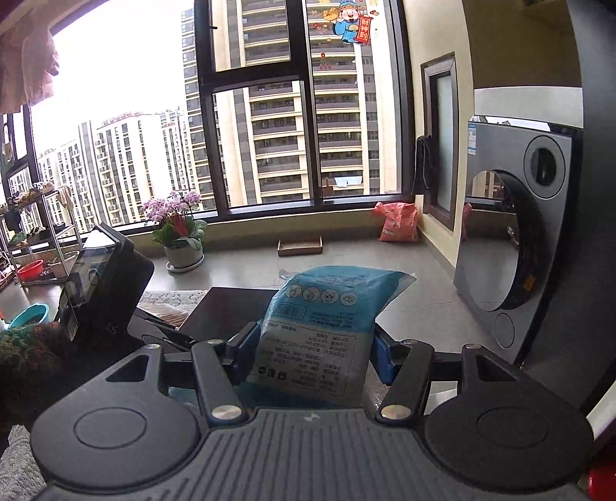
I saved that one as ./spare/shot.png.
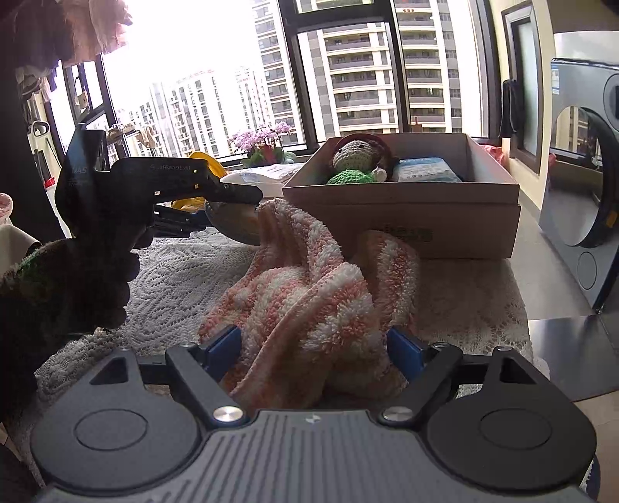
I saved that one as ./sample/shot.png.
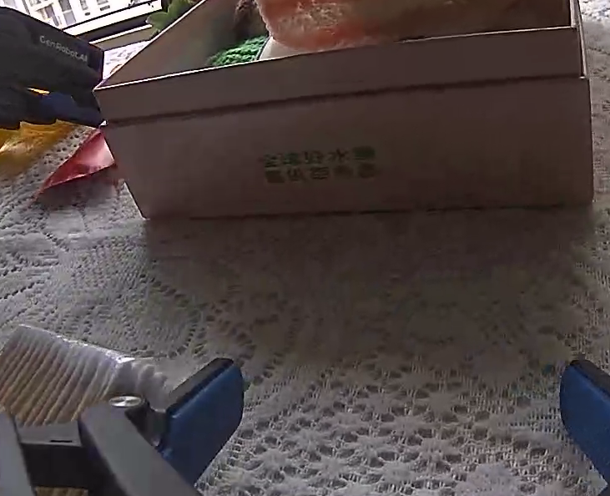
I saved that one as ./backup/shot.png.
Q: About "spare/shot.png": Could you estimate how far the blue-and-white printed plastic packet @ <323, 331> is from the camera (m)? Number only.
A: 0.10
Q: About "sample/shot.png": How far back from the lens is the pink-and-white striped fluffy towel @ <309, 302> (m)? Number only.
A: 0.12
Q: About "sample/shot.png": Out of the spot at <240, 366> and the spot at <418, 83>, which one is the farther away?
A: spot at <418, 83>
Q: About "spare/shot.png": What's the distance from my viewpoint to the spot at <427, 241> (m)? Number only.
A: 1.75
